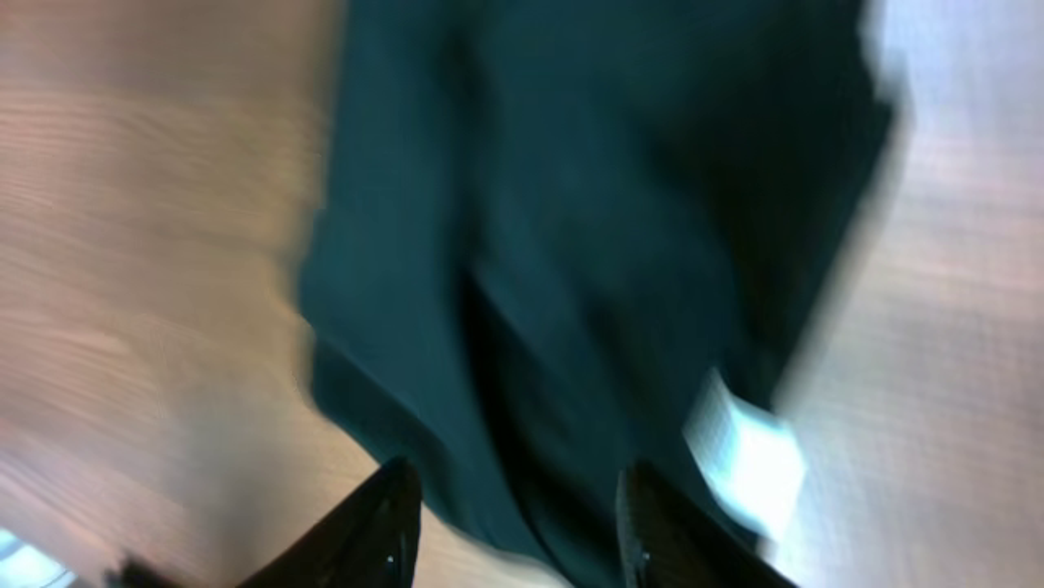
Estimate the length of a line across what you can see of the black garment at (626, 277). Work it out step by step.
Physical span ~ 22.3 cm
Edges: (316, 221), (809, 310)
Apparent span = sqrt((809 - 316)**2 + (310 - 221)**2) = 501 px
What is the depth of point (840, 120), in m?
0.166
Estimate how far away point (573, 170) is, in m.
0.201
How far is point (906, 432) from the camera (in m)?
0.180
